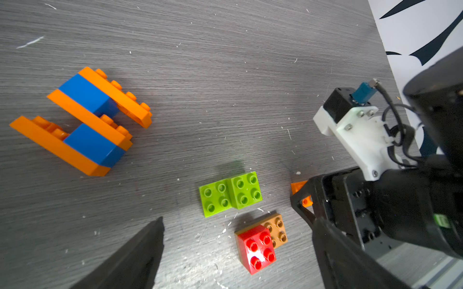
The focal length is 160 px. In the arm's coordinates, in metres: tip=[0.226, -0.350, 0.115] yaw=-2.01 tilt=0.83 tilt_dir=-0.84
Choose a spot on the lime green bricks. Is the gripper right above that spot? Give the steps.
Lime green bricks: pixel (230, 194)
Where the gripper would land: (200, 211)
Error right in the picture ≈ 0.029 m
Error up in the picture ≈ 0.017 m
Picture right, in the arm's axes = (cos(yaw), sin(yaw)) = (cos(-2.01), sin(-2.01)) = (-0.425, -0.905)
Picture up, in the arm's axes = (-sin(yaw), cos(yaw)) = (0.905, -0.425)
Move = error right · picture right + error up · picture up = 0.029 · (-0.425, -0.905) + 0.017 · (0.905, -0.425) = (0.003, -0.033) m
Target = tip + move = (0.226, -0.350) + (0.003, -0.033) = (0.229, -0.383) m
Length of the move = √(0.003² + (-0.033)²) = 0.033 m
Lined up (within 0.02 m)? 0.033 ≥ 0.02, so no
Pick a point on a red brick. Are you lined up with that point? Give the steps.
Red brick: pixel (258, 247)
Where the gripper would land: (200, 211)
Error right in the picture ≈ 0.056 m
Error up in the picture ≈ -0.033 m
Picture right, in the arm's axes = (cos(yaw), sin(yaw)) = (cos(-2.01), sin(-2.01)) = (-0.425, -0.905)
Picture up, in the arm's axes = (-sin(yaw), cos(yaw)) = (0.905, -0.425)
Move = error right · picture right + error up · picture up = 0.056 · (-0.425, -0.905) + (-0.033) · (0.905, -0.425) = (-0.054, -0.037) m
Target = tip + move = (0.226, -0.350) + (-0.054, -0.037) = (0.172, -0.387) m
Length of the move = √((-0.054)² + (-0.037)²) = 0.065 m
Lined up (within 0.02 m)? 0.065 ≥ 0.02, so no
